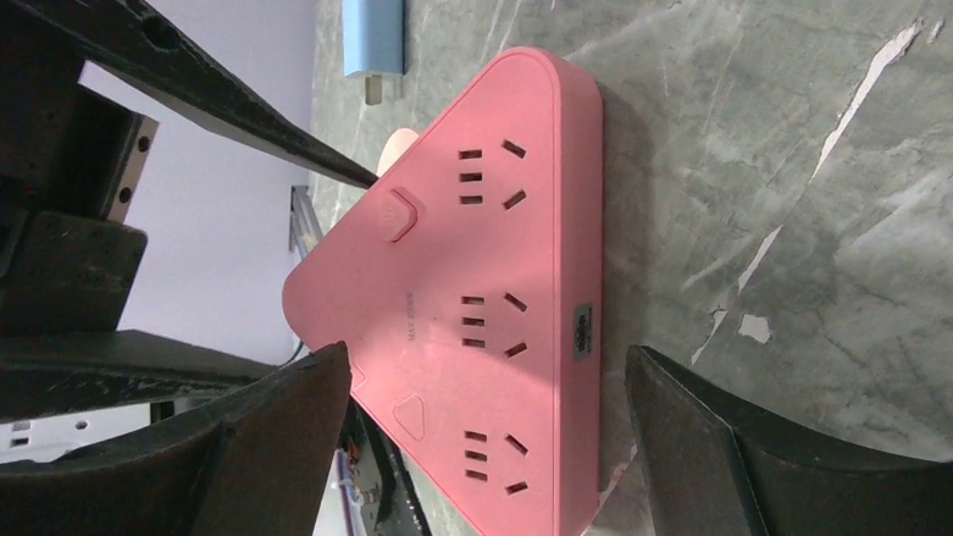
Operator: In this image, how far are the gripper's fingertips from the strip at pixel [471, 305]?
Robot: I estimate 16 millimeters.
